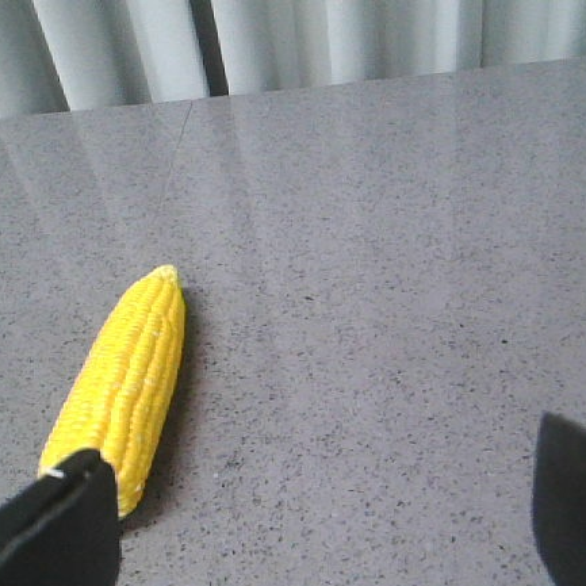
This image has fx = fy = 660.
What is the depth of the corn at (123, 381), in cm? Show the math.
Physical span ~ 4.6 cm
Opposite edges: (84, 363), (169, 402)
Span in the image = sqrt((169 - 84)**2 + (402 - 363)**2) = 94 px
Distance = focal length * physical span / span in the image = 660 * 4.6 / 94 = 32.3 cm
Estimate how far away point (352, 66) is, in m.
0.712
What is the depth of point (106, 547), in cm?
10.8
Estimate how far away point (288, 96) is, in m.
0.703
